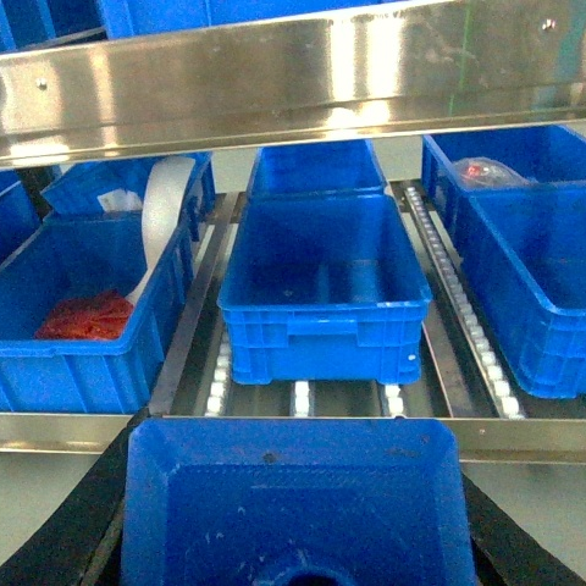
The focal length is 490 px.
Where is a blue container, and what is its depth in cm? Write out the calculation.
Location: (270, 501)
Edge pixels: (126, 502), (464, 502)
Span in pixels = 464 - 126 = 338 px
Actual span ~ 4.4 cm
Distance from the camera = focal length * actual span / span in pixels = 490 * 4.4 / 338 = 6.4 cm
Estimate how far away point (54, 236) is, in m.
1.167
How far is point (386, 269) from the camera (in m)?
1.070
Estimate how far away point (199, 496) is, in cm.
6.3
